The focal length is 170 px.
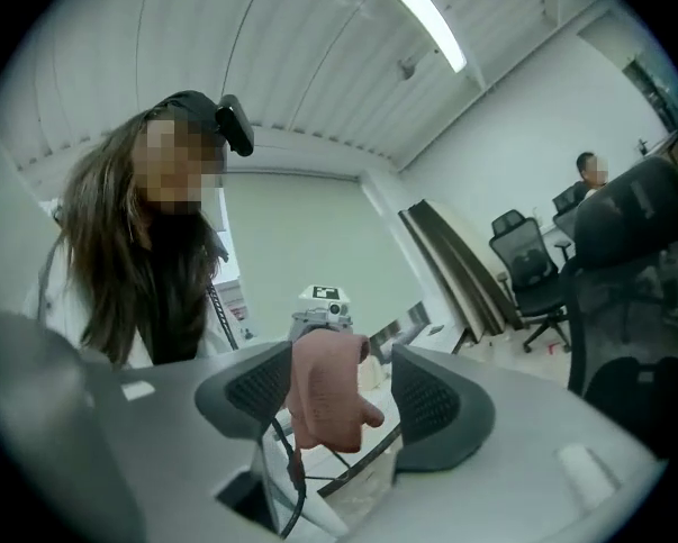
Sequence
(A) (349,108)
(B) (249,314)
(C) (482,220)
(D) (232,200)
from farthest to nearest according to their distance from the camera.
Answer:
(C) (482,220) > (A) (349,108) > (D) (232,200) > (B) (249,314)

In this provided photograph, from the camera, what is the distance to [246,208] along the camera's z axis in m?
1.30

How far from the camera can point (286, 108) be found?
4.107 feet

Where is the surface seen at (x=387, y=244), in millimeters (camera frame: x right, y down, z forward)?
(578, -320, 1969)

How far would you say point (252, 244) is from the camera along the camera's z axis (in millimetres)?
1209

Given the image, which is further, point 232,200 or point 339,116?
point 339,116

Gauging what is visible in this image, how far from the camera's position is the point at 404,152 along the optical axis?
2540 mm

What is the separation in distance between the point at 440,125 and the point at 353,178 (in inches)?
66.86

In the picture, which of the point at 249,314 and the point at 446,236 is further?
the point at 446,236

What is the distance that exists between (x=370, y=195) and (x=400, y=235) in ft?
2.48

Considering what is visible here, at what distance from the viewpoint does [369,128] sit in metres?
1.89

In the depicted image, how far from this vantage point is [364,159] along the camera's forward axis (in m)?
2.26

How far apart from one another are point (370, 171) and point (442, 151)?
1305 mm

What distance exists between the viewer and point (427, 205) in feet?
6.09

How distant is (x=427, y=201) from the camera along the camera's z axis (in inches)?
73.30

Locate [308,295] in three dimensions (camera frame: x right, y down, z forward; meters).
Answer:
(-0.056, 0.044, 0.312)

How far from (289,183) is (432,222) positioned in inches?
68.03

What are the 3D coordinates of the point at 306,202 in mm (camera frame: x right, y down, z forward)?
(-338, -706, 1655)

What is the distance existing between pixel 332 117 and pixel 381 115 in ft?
2.36

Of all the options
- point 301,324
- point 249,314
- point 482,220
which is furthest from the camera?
point 482,220

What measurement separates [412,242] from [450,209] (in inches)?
34.98

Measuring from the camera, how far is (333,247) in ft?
5.15

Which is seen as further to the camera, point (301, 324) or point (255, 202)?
point (255, 202)
